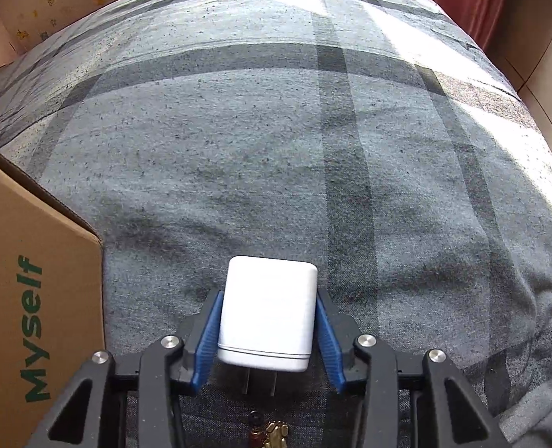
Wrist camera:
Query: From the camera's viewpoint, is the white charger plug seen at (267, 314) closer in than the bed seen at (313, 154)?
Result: yes
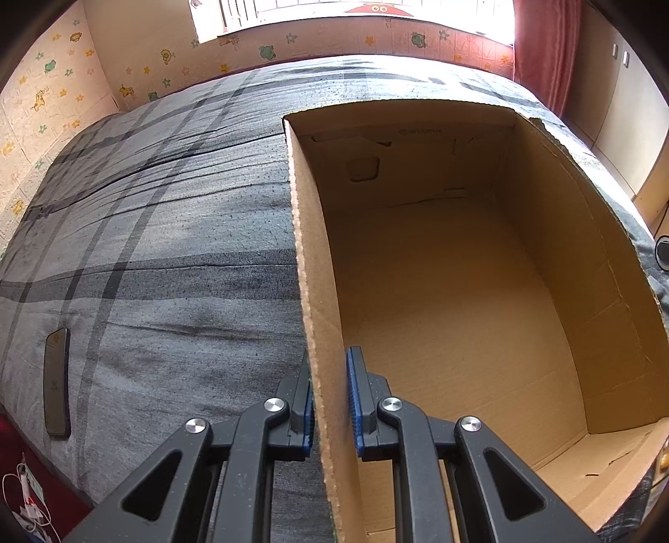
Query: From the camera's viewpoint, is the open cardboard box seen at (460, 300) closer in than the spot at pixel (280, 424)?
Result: no
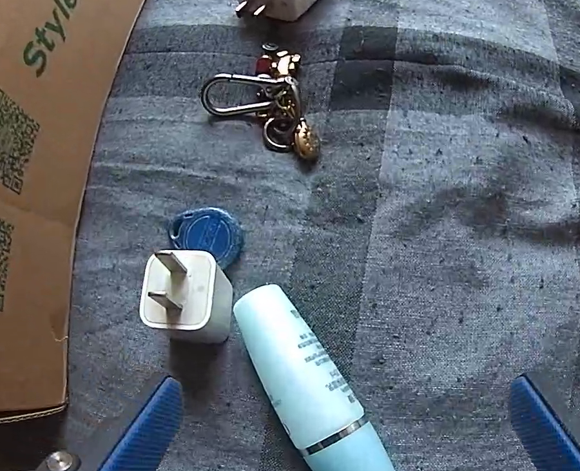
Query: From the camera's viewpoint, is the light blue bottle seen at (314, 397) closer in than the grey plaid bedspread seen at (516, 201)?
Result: yes
